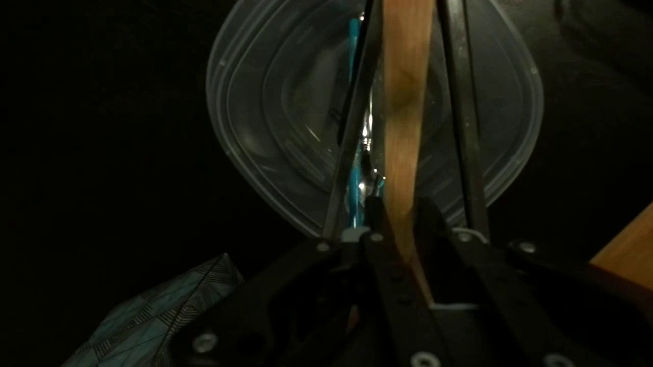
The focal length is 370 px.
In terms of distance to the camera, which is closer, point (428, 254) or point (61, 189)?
point (428, 254)

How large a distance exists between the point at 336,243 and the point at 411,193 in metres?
0.049

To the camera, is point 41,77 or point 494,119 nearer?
point 494,119

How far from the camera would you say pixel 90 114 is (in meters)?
0.289

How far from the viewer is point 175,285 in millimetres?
303

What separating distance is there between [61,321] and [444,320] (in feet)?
1.296

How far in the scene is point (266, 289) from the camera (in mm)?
100

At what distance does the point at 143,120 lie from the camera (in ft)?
0.948

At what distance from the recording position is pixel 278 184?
0.224 m

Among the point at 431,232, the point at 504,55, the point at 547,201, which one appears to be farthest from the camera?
the point at 547,201

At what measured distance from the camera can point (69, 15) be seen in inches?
10.49

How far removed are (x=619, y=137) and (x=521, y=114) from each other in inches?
5.68

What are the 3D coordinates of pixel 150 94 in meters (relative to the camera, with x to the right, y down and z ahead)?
(-0.134, -0.068, 0.282)

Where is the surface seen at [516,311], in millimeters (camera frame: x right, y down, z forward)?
(43, 29, 86)

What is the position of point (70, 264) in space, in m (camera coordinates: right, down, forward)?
(-0.229, 0.071, 0.333)

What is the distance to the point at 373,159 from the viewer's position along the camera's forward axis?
24.2 centimetres

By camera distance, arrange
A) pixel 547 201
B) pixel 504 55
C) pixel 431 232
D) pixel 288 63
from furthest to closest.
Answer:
pixel 547 201, pixel 288 63, pixel 504 55, pixel 431 232

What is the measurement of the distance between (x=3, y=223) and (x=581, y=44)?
477 millimetres

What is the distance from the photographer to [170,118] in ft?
0.944

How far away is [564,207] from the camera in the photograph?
0.300 metres

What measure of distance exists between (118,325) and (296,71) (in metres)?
0.227

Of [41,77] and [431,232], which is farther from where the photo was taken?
[41,77]

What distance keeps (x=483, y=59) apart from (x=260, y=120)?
0.445 feet
